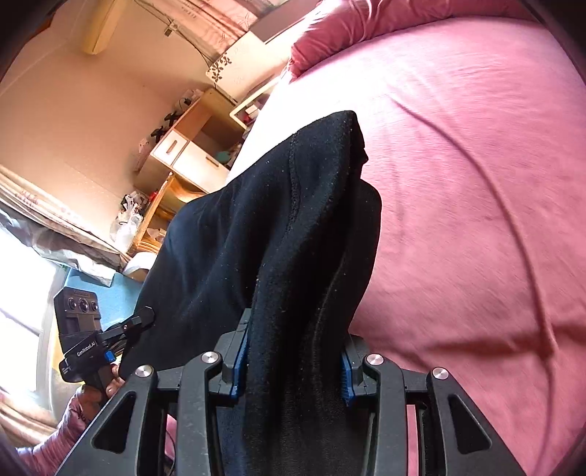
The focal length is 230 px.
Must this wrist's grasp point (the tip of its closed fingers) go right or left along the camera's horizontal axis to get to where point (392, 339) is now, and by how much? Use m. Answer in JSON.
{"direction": "right", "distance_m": 0.067}

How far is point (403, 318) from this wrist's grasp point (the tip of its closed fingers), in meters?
0.07

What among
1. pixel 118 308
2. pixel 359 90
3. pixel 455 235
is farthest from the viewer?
pixel 118 308

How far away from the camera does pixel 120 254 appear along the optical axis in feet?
3.42

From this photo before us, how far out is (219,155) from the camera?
170.3cm

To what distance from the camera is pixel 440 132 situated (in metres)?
0.17

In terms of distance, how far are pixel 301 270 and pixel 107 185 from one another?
1900 mm

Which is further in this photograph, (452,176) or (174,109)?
(174,109)

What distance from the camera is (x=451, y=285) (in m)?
0.12

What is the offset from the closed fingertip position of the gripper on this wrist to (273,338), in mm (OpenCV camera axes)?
(-7, -6, -49)

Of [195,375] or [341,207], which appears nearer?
[195,375]

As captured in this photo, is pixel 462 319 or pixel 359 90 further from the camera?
pixel 359 90

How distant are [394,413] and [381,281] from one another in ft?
0.38

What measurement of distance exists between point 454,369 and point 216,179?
1.63 metres

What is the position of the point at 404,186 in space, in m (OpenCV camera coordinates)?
(0.101, -0.061, 0.175)

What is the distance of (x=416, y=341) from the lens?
0.12 metres

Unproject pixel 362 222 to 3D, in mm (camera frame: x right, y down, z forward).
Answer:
(30, -14, 89)

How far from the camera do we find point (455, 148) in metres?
0.15

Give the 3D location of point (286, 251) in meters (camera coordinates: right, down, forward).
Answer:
(-0.001, -0.002, 0.085)

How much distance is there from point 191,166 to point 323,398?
61.43 inches

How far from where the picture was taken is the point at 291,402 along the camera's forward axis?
7.6cm

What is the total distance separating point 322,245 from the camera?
8.6 cm

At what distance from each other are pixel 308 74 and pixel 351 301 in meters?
0.81

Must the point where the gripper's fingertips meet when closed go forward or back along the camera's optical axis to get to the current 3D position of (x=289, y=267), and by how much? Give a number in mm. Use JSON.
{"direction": "back", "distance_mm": 46}

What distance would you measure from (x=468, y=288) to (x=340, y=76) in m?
0.53

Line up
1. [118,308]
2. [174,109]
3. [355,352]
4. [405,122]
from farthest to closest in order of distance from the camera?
[174,109], [118,308], [405,122], [355,352]

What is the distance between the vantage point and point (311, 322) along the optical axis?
84 mm
